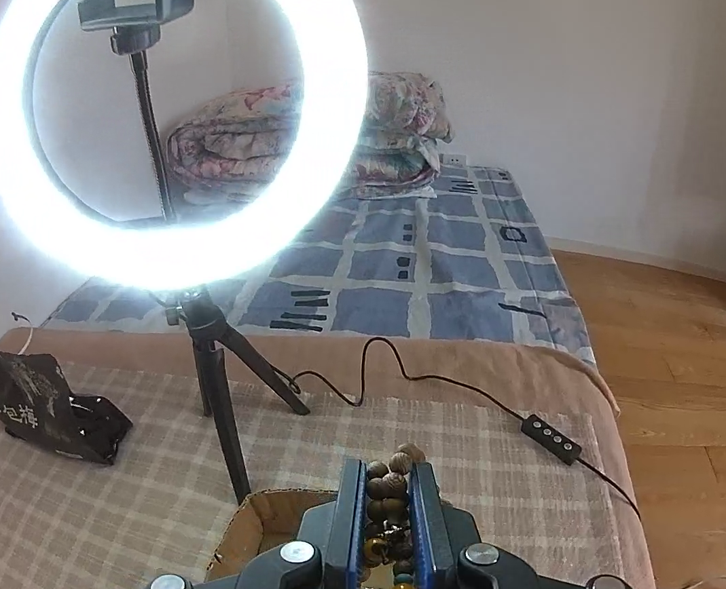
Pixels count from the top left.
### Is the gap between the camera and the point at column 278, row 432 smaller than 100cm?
yes

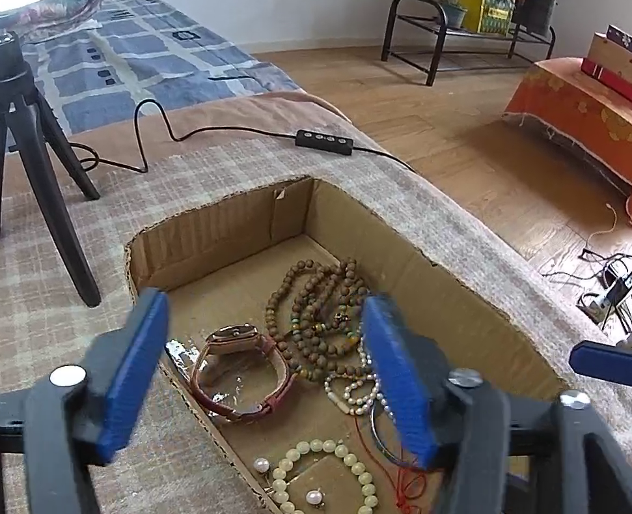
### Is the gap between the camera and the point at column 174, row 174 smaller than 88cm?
yes

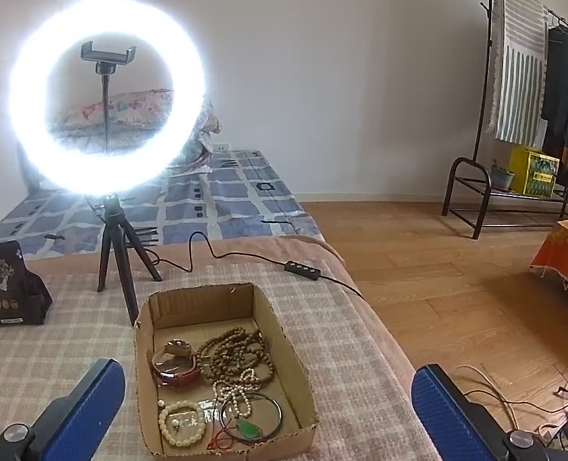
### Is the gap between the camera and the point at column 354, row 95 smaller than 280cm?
yes

